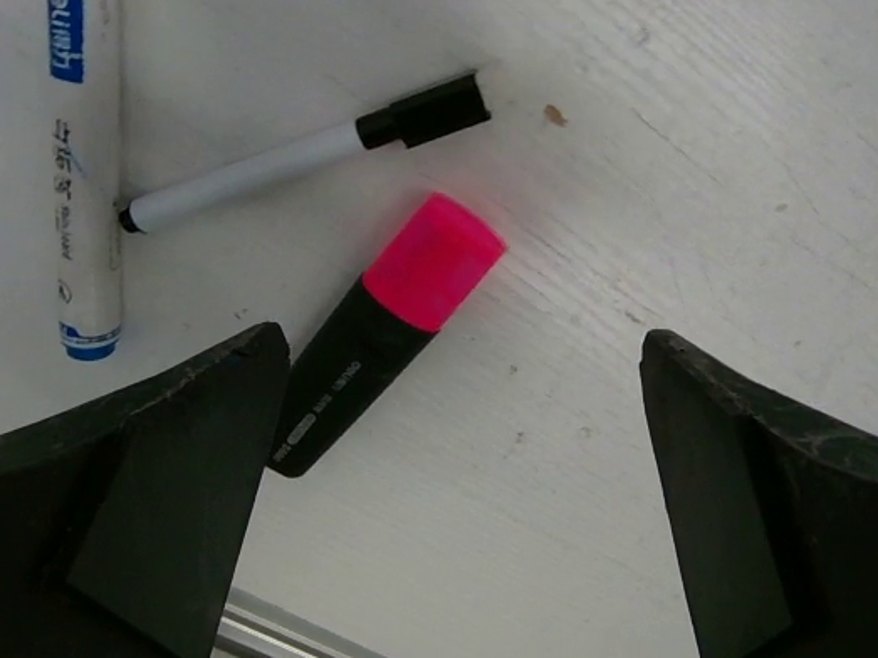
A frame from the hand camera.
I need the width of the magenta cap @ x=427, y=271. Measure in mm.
The magenta cap @ x=427, y=271: about 25 millimetres.
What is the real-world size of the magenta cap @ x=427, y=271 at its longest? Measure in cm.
That's around 3.5 centimetres.
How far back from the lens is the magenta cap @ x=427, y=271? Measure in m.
Looks like 0.178 metres.
